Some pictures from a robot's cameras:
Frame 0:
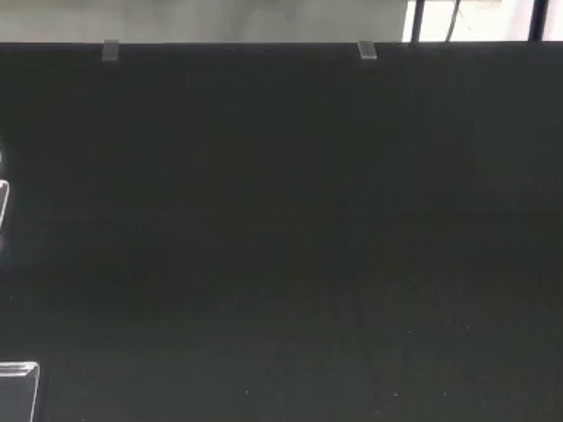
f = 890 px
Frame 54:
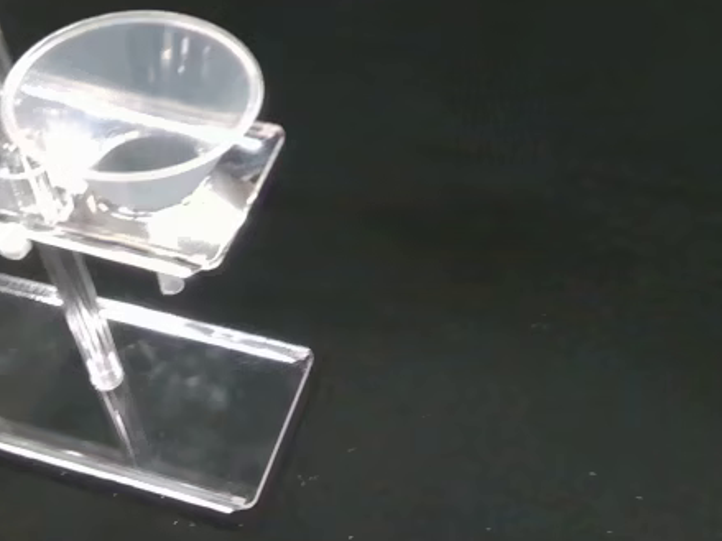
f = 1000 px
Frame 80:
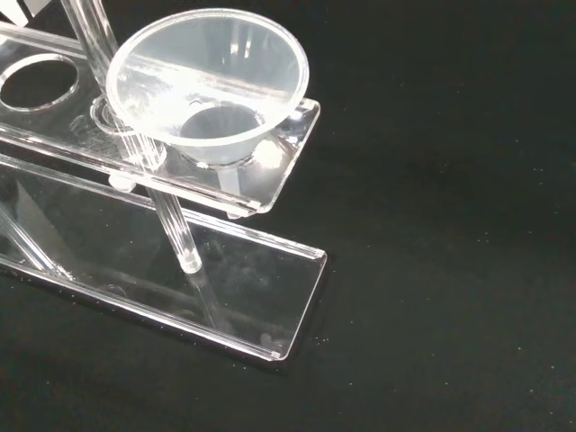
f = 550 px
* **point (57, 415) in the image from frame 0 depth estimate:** 60.8 cm
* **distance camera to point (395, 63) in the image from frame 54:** 69.4 cm
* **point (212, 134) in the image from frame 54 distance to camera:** 37.7 cm
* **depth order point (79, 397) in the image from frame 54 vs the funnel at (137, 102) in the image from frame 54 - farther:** Point (79, 397) in the image from frame 54
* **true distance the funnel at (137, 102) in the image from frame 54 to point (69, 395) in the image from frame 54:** 19.6 cm
